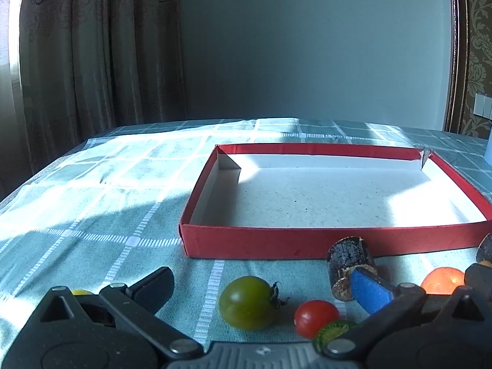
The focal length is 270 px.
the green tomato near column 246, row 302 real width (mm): 35
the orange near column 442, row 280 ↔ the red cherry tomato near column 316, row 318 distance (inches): 4
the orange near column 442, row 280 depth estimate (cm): 15
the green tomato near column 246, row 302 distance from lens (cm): 15
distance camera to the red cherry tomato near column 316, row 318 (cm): 14
